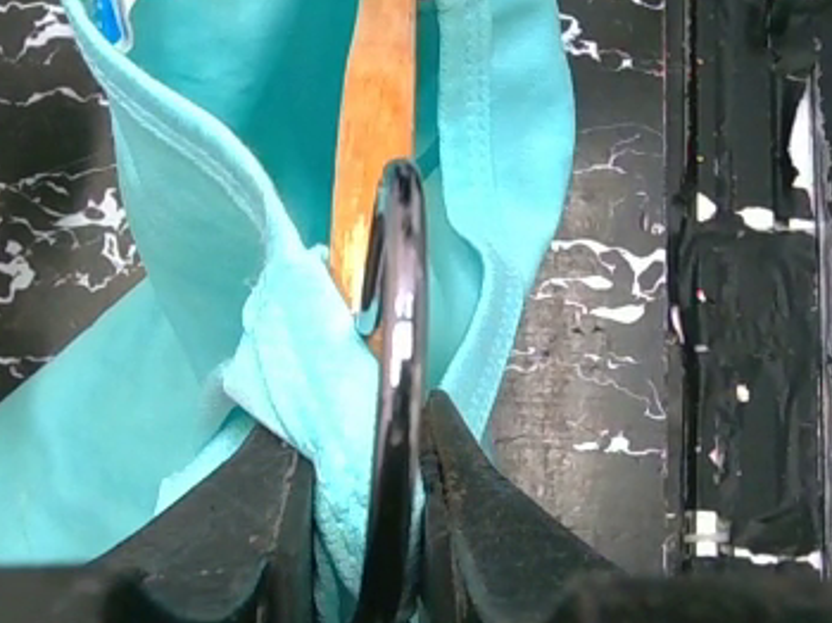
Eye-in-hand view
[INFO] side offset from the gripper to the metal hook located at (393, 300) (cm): right: 0.3
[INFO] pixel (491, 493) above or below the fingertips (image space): below
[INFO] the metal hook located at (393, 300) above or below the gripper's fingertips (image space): above
